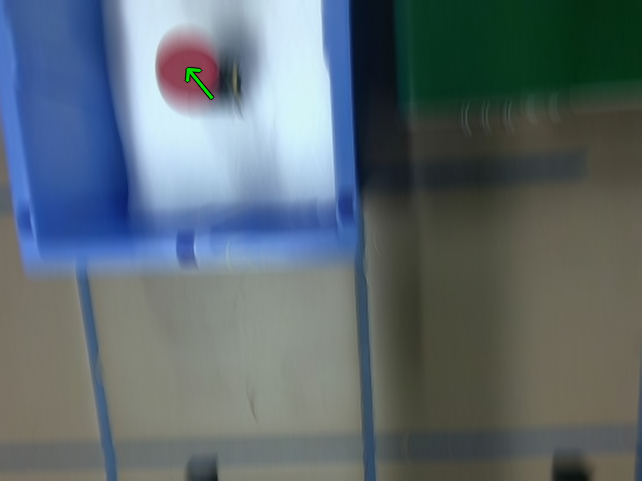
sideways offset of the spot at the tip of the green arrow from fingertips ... 0.104m to the left
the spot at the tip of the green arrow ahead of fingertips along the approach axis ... 0.184m
